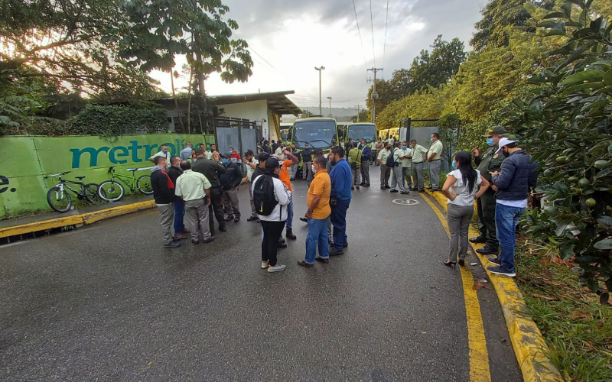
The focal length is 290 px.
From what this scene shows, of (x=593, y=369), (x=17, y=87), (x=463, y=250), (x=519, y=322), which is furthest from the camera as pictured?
(x=17, y=87)

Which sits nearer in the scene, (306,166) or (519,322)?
(519,322)

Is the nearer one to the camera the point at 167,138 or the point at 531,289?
the point at 531,289

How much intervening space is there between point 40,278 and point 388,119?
122 ft

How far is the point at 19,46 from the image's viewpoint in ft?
32.1

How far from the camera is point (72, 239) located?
575cm

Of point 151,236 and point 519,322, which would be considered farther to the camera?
point 151,236

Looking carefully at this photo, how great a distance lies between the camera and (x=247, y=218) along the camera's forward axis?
680 cm

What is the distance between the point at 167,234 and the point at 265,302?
2747 mm

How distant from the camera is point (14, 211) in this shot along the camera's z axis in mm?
6625

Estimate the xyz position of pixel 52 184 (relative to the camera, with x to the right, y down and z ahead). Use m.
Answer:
(-6.45, -0.17, 7.29)

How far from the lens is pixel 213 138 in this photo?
1255cm

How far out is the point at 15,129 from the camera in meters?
7.05

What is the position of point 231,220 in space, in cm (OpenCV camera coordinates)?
(-173, 68, 663)

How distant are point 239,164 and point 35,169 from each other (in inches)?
196

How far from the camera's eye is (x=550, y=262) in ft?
12.2

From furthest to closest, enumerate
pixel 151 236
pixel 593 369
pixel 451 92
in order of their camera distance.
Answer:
1. pixel 451 92
2. pixel 151 236
3. pixel 593 369

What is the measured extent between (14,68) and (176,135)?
19.8ft

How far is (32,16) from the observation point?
30.3 ft

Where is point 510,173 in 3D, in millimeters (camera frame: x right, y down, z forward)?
(2375, -200, 3322)

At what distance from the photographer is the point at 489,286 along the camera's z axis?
3412 mm

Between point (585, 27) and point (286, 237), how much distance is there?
4.63 metres

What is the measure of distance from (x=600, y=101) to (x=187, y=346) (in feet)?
10.8
